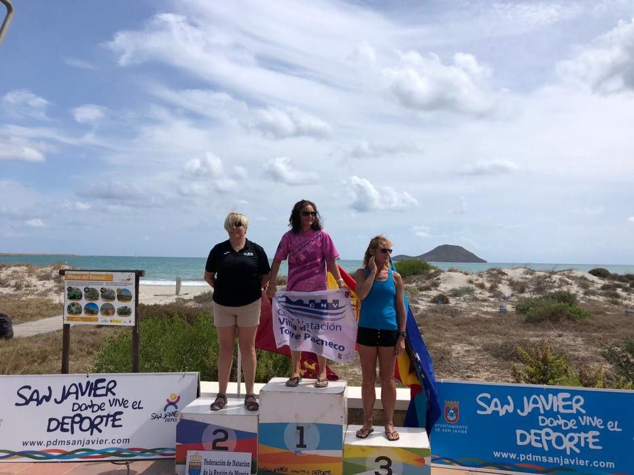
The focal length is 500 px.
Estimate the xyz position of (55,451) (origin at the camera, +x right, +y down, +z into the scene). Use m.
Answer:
(-2.40, 1.97, 4.59)

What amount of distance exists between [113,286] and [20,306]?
16.9m

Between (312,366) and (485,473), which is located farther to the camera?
(312,366)

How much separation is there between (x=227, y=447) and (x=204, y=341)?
2832mm

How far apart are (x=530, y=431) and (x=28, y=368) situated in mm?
7296

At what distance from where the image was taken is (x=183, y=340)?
6.84m

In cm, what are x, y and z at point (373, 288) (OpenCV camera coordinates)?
(49, 44, 434)

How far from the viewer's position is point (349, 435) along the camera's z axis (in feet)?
14.1

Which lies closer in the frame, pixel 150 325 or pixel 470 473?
pixel 470 473

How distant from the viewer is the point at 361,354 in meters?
4.33

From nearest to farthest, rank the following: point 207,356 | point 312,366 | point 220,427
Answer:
point 220,427 → point 312,366 → point 207,356

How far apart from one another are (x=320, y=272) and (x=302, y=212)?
1.94 feet

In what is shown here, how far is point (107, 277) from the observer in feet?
18.0

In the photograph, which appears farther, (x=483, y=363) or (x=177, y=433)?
(x=483, y=363)

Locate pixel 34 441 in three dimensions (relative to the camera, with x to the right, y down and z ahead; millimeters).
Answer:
(-2617, 1891, 4629)

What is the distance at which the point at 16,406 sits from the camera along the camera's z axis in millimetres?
4730

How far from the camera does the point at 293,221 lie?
468 centimetres

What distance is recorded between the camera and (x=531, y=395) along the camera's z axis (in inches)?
176

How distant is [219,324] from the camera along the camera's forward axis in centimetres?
452

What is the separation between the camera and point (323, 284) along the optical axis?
15.5ft

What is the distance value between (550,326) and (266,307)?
34.0ft

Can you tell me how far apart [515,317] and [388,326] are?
1242cm

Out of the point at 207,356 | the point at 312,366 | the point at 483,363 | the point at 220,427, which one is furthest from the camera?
the point at 483,363
